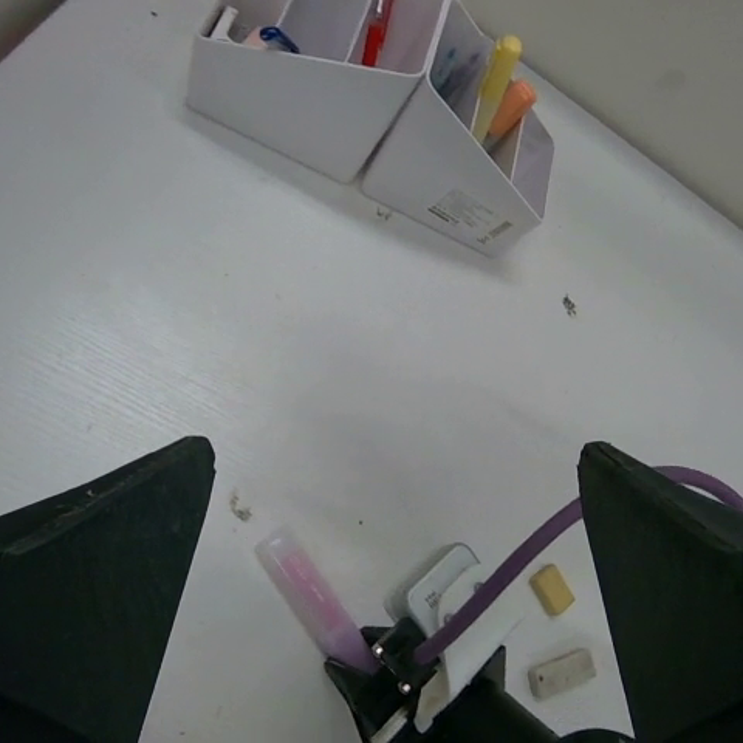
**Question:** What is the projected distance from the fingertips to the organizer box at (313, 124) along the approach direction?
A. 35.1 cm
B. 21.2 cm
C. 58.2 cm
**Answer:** A

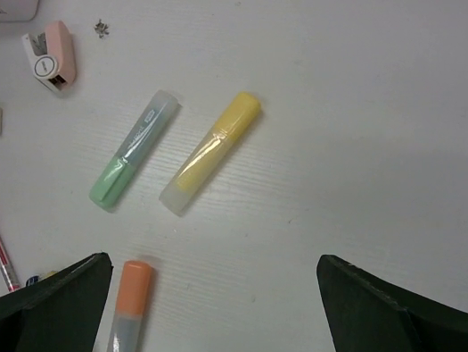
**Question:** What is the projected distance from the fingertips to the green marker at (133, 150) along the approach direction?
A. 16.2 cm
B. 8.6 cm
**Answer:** A

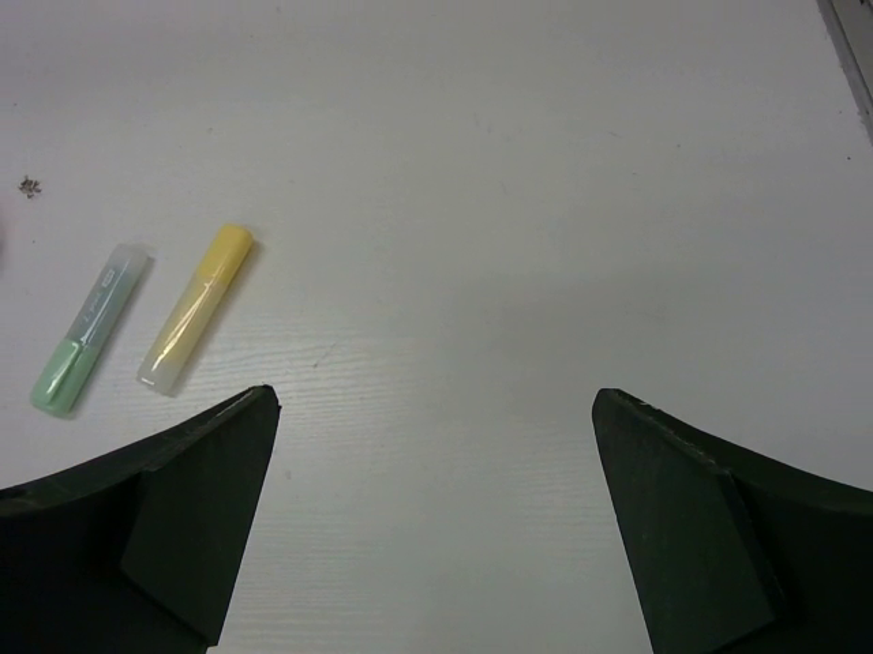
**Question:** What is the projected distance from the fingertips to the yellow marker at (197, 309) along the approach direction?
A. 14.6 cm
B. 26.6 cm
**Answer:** A

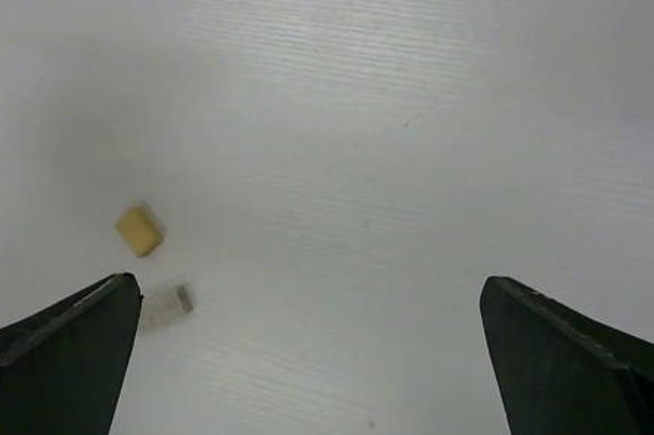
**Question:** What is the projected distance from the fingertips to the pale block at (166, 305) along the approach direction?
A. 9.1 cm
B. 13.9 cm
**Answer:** B

